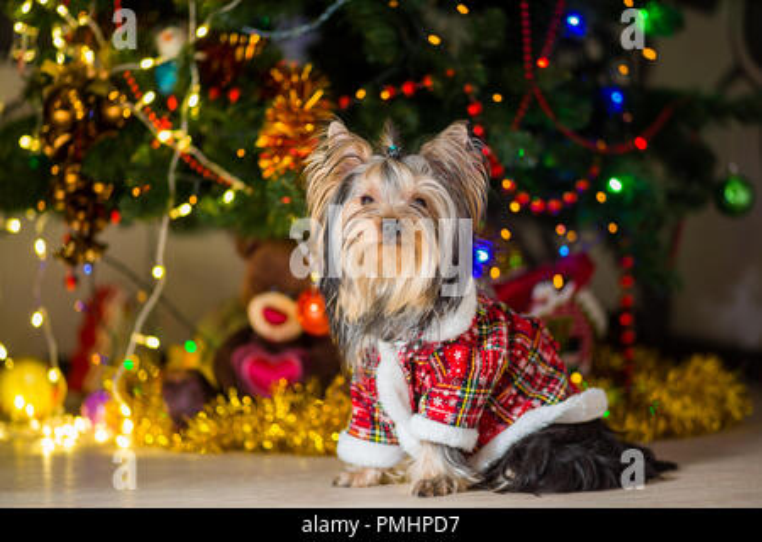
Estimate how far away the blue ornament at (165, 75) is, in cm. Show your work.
Edge pixels: (167, 61), (167, 95)
Actual span ≈ 9.6 cm
Apparent span = 95 - 61 = 34 px
Focal length ≈ 1110 px
Depth = focal length × actual span / apparent span = 1110 × 9.6 / 34 = 313.4 cm
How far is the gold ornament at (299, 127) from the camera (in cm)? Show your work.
Edge pixels: (307, 63), (282, 175)
Actual span ≈ 29.8 cm
Apparent span = √((307 - 282)² + (175 - 63)²) = 115 px
Depth = focal length × actual span / apparent span = 1110 × 29.8 / 115 = 287.6 cm
